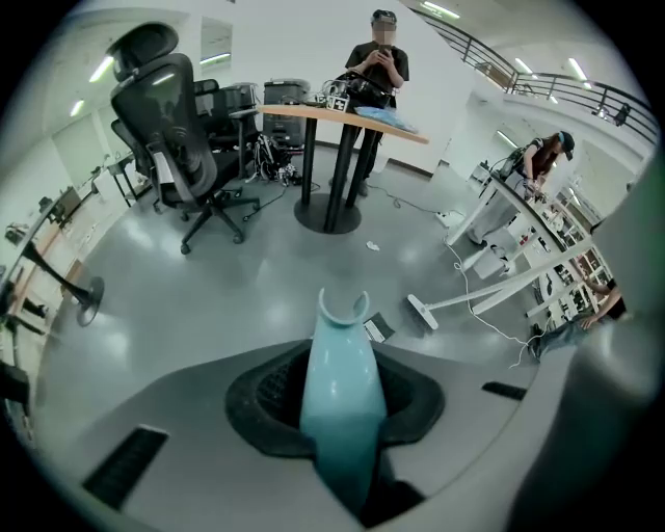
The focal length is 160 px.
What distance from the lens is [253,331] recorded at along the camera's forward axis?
694mm

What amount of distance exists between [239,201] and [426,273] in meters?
1.548

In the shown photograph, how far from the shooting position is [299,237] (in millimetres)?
1109

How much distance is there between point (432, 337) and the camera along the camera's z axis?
2.643 feet

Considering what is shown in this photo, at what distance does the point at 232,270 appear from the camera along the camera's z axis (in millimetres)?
867

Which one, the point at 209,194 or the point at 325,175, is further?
the point at 325,175

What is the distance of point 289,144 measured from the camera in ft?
6.580

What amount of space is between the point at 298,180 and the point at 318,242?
90.8 centimetres

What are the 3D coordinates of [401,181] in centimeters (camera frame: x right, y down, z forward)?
(106.8, -127.3, 211.8)

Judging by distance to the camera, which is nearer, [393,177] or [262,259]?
[262,259]

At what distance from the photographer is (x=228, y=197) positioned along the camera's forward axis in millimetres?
1247

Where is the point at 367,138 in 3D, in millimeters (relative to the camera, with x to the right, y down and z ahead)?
(264, -934, 966)

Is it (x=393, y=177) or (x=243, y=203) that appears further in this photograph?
(x=393, y=177)

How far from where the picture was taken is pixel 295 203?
53.09 inches

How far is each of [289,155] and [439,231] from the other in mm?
1801

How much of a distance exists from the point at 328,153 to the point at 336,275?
7.897 ft

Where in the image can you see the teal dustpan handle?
[340,395]

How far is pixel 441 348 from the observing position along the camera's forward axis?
76.6 centimetres
